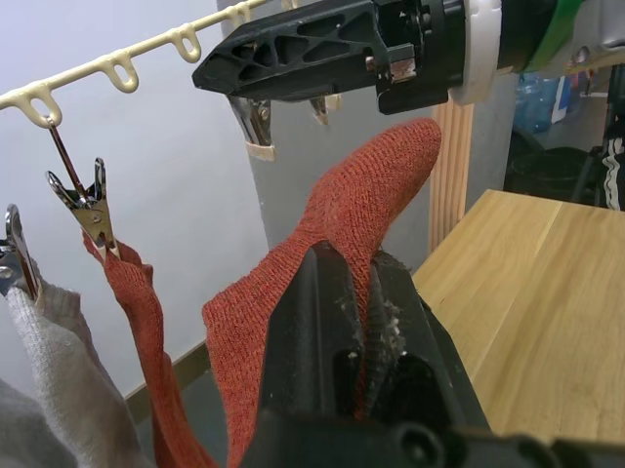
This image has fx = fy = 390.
<question>How much more distant from the viewpoint is the point at 252,138 than the point at 398,297?</question>
<answer>Approximately 10.3 cm.</answer>
<question>In this image, is the point at 262,322 over 22 cm away from the camera?</question>
<answer>No.</answer>
<question>Pick the nearer of the point at 552,351 and the point at 356,74.</question>
<answer>The point at 356,74.</answer>
<question>How far away from the viewer does the point at 396,47 sit?</question>
<answer>Approximately 13.2 cm.</answer>
<question>Between the point at 262,322 and the point at 356,74, what's the distance?</question>
<answer>Approximately 9.5 cm.</answer>
<question>Q: distance between the point at 552,351 and the point at 58,402?</question>
<answer>Approximately 35.1 cm.</answer>
<question>What depth would a depth sensor at the camera report for the point at 58,402?</question>
<answer>Approximately 13.7 cm.</answer>
